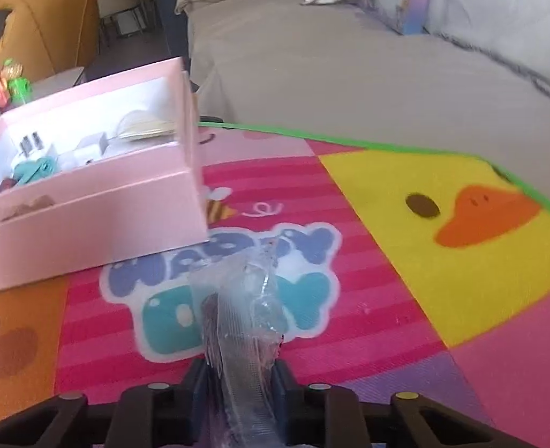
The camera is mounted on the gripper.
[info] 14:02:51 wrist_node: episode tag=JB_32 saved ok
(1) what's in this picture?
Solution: a dark gripper is by a clear plastic-wrapped item on a colorful cartoon-patterned mat, with a pale pink box of small items next to it.
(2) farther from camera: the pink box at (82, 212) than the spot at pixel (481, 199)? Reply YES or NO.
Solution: NO.
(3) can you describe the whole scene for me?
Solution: a bright mat with pink stripes, a yellow patch and cartoon shapes covers most of the view, and a pale pink open box with small white and teal things sits on the left. at the bottom, dark gripper jaws are around something in clear crinkly plastic. behind the mat there's a plain greyish-beige surface, with a bit of a green toy-like thing at the left edge.
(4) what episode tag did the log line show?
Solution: the episode tag is JB_32.
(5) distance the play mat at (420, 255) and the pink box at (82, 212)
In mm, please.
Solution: 200 millimeters.
